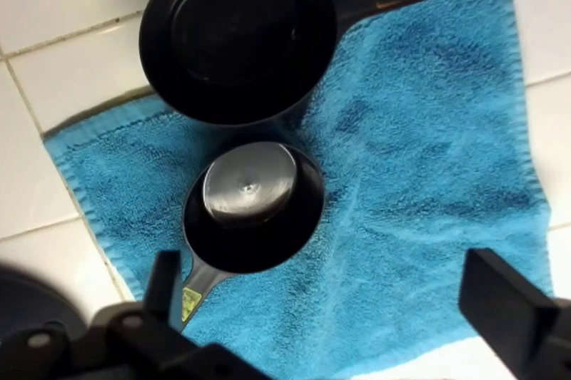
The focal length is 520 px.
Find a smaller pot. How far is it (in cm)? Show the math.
Position in the image: (255, 197)
Edges: (204, 172), (266, 269)
Size in pixels = sqrt((266 - 204)**2 + (269 - 172)**2) = 115 px
Real size ~ 7.4 cm
Distance = focal length * real size / size in pixels = 520 * 7.4 / 115 = 33.5 cm
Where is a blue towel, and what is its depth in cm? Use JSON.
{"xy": [410, 130], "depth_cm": 33.3}
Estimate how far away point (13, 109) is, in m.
0.32
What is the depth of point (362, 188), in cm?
35.1
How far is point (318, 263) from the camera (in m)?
0.35
